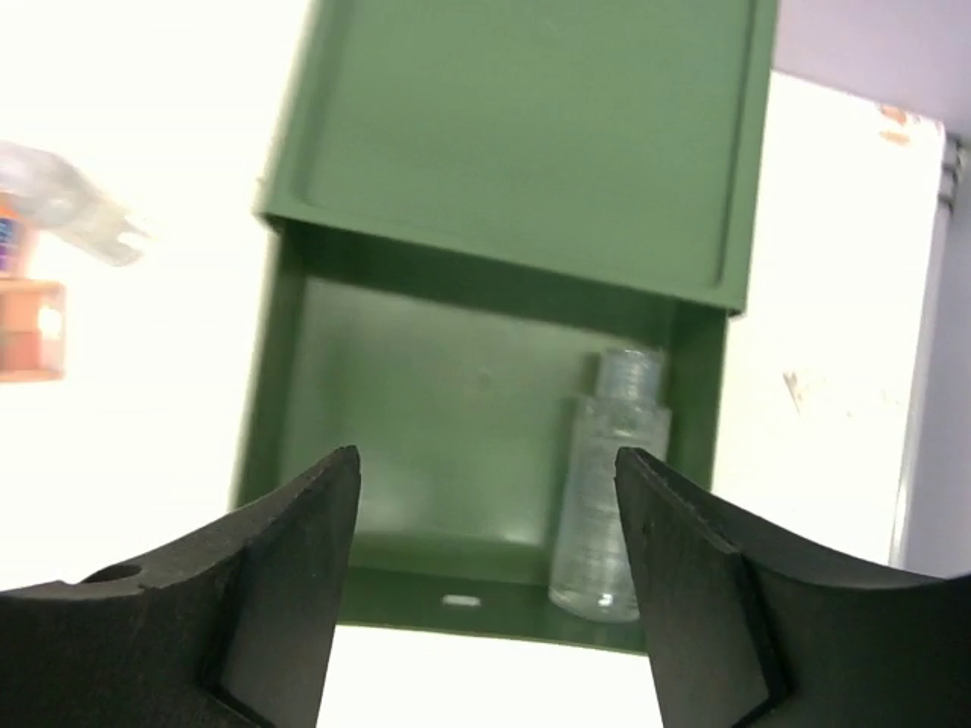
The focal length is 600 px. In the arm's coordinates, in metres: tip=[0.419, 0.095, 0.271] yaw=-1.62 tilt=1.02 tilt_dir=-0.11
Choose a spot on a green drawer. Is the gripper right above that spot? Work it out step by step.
Green drawer: pixel (410, 433)
Where the gripper would land: (459, 467)
Gap right in the image ≈ -0.024 m
Gap up in the image ≈ 0.017 m
Image right, in the arm's axes = (cos(yaw), sin(yaw)) = (cos(-1.62), sin(-1.62)) = (-0.049, -0.999)
Image up, in the arm's axes = (-sin(yaw), cos(yaw)) = (0.999, -0.049)
Move = gap right · image right + gap up · image up = -0.024 · (-0.049, -0.999) + 0.017 · (0.999, -0.049) = (0.018, 0.023) m
Target = tip + move = (0.419, 0.095) + (0.018, 0.023) = (0.437, 0.118) m
Length of the move = √(0.018² + 0.023²) = 0.029 m
Lined up (within 0.02 m)? 0.029 ≥ 0.02, so no
